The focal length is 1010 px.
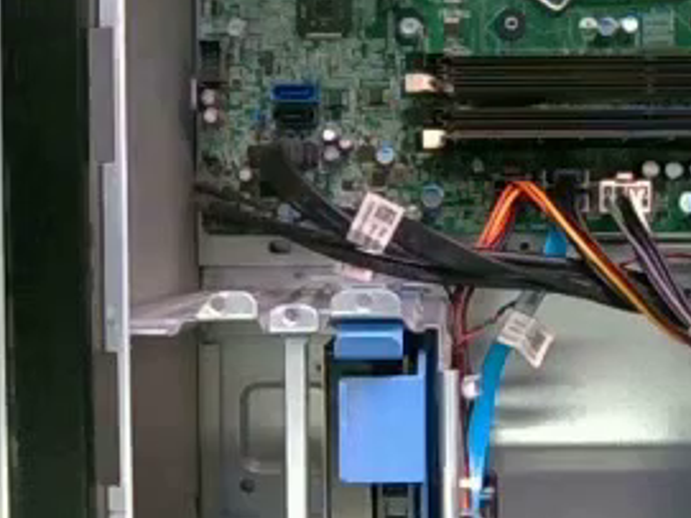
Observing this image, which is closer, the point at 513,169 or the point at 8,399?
the point at 8,399

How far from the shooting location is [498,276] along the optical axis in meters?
0.32

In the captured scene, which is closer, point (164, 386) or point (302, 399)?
point (302, 399)

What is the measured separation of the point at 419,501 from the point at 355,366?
3.9cm

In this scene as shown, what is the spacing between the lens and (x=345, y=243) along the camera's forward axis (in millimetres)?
328

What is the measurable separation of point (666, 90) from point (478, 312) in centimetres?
11.1

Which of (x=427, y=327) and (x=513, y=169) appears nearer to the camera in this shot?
(x=427, y=327)

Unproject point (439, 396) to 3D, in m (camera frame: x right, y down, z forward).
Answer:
(0.025, 0.035, 0.260)

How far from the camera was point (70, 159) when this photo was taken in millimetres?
237

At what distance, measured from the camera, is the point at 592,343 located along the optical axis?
1.300 ft

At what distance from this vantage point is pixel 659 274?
326 millimetres

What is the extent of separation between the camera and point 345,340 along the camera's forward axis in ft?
0.80

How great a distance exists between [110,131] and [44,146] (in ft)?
0.05

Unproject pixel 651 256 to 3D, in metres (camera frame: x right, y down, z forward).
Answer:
(0.102, -0.001, 0.329)

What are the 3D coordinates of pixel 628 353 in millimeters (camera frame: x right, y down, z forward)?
(113, 38, 395)

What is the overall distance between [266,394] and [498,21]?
171 millimetres

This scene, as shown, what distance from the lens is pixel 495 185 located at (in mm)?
360

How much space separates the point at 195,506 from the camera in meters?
0.40

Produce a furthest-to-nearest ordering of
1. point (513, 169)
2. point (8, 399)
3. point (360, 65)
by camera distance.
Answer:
point (360, 65) > point (513, 169) > point (8, 399)

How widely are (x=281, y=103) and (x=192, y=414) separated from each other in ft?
0.41

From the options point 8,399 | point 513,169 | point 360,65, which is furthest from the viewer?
point 360,65

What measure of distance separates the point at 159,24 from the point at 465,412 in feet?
0.55

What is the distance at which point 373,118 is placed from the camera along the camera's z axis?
384mm
